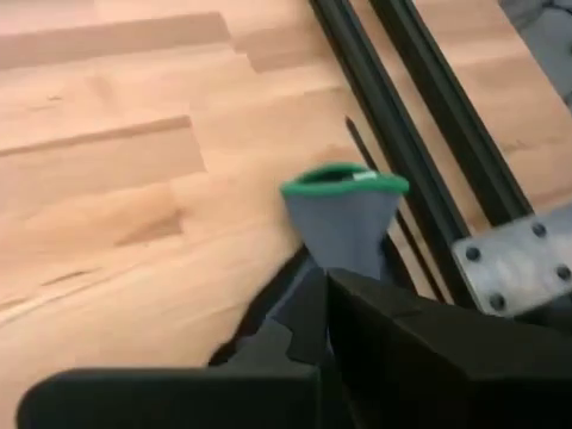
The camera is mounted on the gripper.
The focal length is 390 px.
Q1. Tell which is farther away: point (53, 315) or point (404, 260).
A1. Point (404, 260).

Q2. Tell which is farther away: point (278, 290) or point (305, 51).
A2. Point (305, 51).

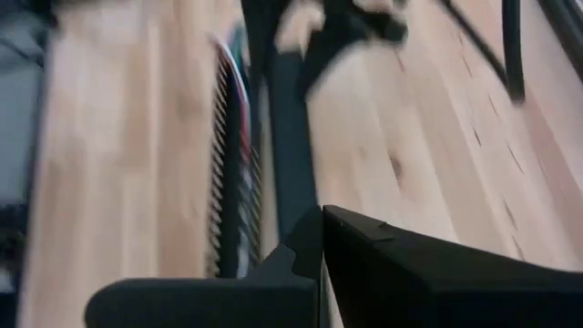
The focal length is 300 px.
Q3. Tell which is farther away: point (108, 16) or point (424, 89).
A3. Point (108, 16).

